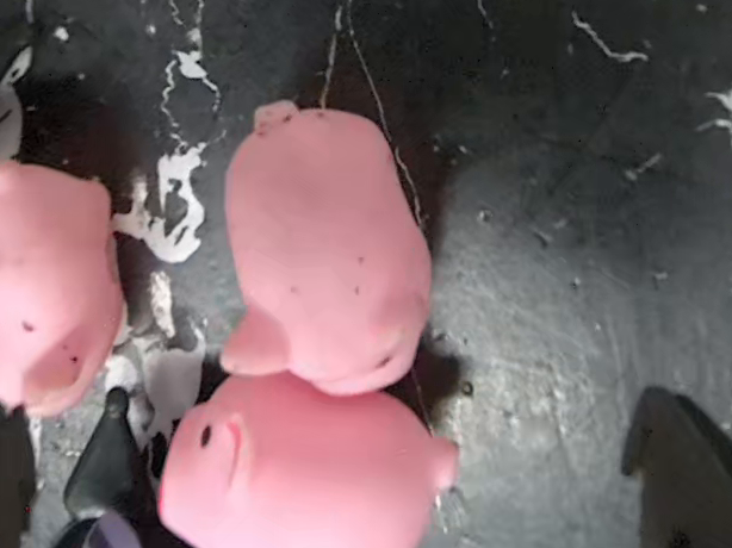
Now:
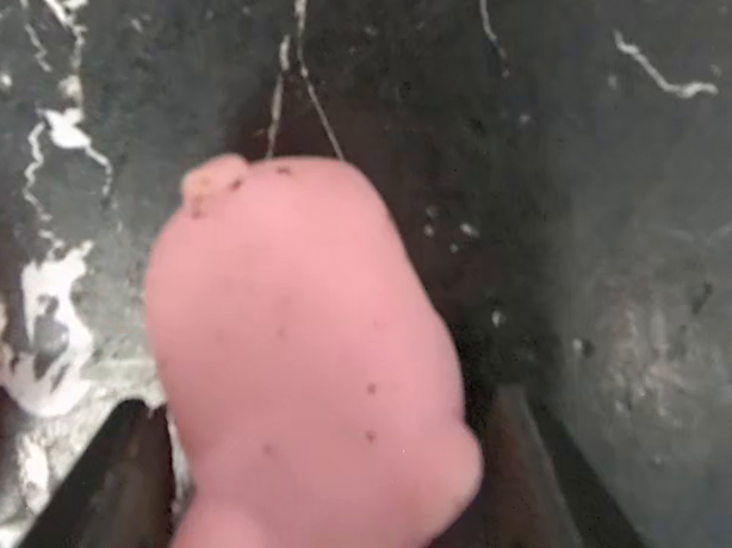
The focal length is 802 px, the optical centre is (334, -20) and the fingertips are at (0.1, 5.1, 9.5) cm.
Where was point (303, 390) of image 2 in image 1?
[317, 255]
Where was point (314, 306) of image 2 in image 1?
[329, 202]
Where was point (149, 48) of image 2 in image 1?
[247, 11]
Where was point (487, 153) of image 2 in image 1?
[477, 95]
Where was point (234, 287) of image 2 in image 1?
[280, 185]
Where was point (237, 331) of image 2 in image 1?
[280, 214]
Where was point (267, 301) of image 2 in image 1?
[300, 196]
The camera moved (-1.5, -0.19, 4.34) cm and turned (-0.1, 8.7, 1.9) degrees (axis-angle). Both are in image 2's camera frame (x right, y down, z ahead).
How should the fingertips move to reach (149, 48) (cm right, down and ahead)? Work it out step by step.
In image 1: (247, 11)
Lens distortion: small, but non-square pixels can throw off triangulation
Depth ≈ 10.5 cm
Right of the camera = (x - centre x) × depth / focal length = (149 - 334) × 10.5 / 802 = -2.4 cm
Down from the camera = (y - centre y) × depth / focal length = (48 - (-20)) × 10.5 / 802 = 0.9 cm
From the fingertips = (right, down, depth) - fingertips = (-2.4, 0.9, 10.5) - (0.1, 5.1, 9.5) = (-2.5, -4.2, 1.0) cm
Between the fingers? no
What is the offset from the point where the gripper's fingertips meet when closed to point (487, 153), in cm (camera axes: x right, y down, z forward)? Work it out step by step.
In image 1: (477, 95)
Lens distortion: small
With the camera's turn undone = (477, 95) rotated by (0.1, -8.7, -1.9) degrees = (357, 89)
Shift in x = 357 - 487 = -130 px
Pixels from centre = 357 - 334 = 23 px
Depth = (focal length × move right - pixels from centre × move ahead) / shift = (802 × (-1.5) - 23 × 4.34) / (-130) = (-1203 - 99.82) / (-130) = -1302.82 / (-130) = 10.0 cm
Right of the camera ≈ 1.9 cm
Down from the camera ≈ 2.0 cm
From the fingertips = (right, down, depth) - fingertips = (1.9, 2.0, 10.0) - (0.1, 5.1, 9.5) = (1.8, -3.1, 0.5) cm
Between the fingers? no
